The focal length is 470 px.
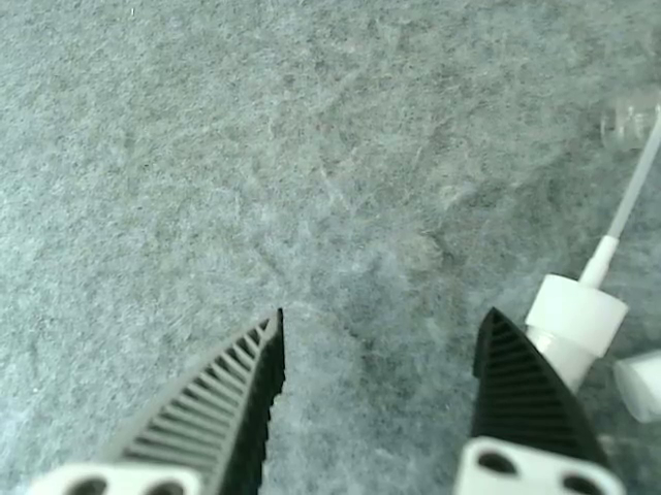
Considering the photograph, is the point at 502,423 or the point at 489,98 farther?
the point at 489,98

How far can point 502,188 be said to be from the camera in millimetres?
157

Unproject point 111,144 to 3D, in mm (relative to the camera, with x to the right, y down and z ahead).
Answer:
(-96, -47, 205)

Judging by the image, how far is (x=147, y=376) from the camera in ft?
0.553

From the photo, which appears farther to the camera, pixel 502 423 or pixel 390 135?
pixel 390 135

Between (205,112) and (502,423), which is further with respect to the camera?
(205,112)

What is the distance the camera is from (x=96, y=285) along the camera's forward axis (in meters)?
0.185

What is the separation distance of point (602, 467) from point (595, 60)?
0.143 m

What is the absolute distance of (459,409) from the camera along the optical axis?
0.460 ft

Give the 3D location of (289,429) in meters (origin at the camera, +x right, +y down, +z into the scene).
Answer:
(-0.013, 0.057, 0.150)

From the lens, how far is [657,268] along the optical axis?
13.8cm

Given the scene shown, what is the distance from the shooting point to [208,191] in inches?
7.28

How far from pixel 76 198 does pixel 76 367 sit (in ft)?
0.237

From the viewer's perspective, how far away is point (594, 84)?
0.159 metres

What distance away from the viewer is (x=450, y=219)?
0.158m

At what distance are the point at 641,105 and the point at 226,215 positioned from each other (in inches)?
5.86

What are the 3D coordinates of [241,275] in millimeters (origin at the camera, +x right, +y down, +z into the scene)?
(-33, 9, 171)

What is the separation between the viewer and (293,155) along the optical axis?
0.180 meters

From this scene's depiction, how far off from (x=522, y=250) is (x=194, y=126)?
0.451ft

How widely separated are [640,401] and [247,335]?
0.104 m
